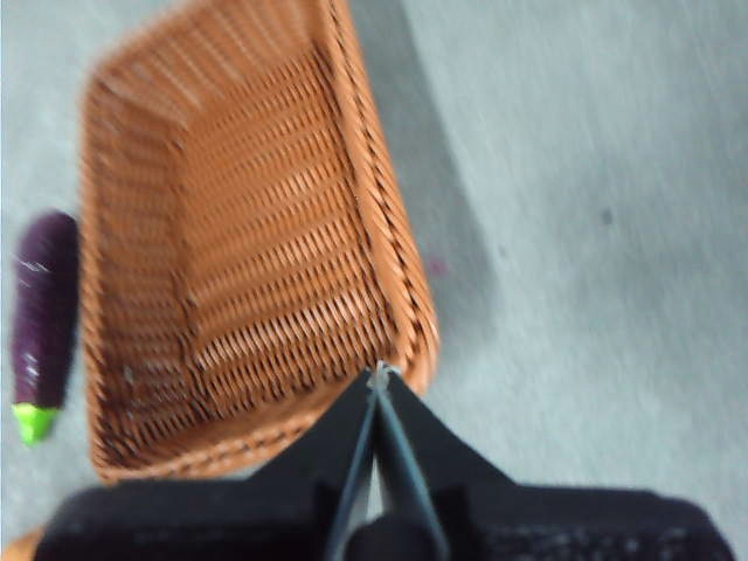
how long is the thing, the eggplant at (42, 344)
Don't use digits.
six inches
What is the true 3D distance from the eggplant at (42, 344) to the basket at (253, 274)? Don't use digits.
six inches
